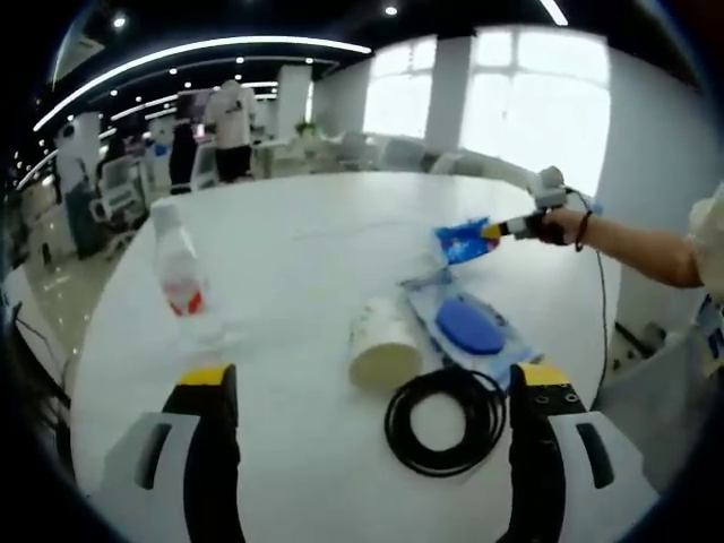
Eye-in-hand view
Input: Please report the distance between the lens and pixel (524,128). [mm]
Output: 1794 mm
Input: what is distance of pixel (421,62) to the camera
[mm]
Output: 2563 mm
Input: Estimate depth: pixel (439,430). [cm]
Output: 18.3 cm
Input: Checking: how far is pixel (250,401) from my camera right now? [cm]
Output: 18.8 cm
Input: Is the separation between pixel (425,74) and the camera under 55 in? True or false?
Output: False
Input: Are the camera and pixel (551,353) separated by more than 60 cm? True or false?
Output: False
